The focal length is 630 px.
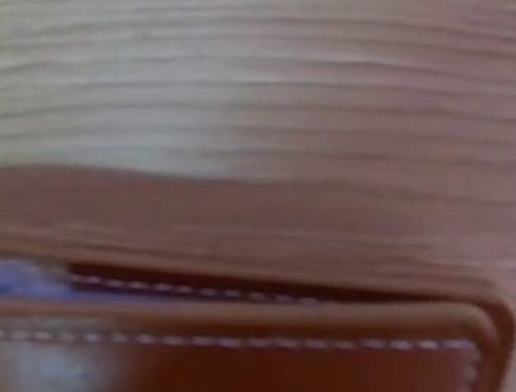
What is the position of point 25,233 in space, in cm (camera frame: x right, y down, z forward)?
(-3.1, 0.4, 7.9)

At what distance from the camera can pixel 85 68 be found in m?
0.069

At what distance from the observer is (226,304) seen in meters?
0.074

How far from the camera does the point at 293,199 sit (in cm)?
7.2

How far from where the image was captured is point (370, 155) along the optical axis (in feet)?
0.225

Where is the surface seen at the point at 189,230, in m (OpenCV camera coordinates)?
(-0.008, 0.004, 0.075)

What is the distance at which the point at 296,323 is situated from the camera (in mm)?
72

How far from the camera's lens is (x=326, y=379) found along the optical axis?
72mm

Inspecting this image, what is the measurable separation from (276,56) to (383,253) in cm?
2.6

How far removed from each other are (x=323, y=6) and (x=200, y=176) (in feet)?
0.079

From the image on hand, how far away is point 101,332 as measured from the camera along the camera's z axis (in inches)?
2.85

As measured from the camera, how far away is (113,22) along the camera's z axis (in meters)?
0.067

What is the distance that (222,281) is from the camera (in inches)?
3.04

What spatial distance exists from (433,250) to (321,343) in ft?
0.057

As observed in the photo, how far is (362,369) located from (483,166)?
0.028 metres

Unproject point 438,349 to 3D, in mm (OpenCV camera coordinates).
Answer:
(21, 18, 70)

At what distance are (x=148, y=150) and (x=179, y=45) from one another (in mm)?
13

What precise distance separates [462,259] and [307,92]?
0.027 m
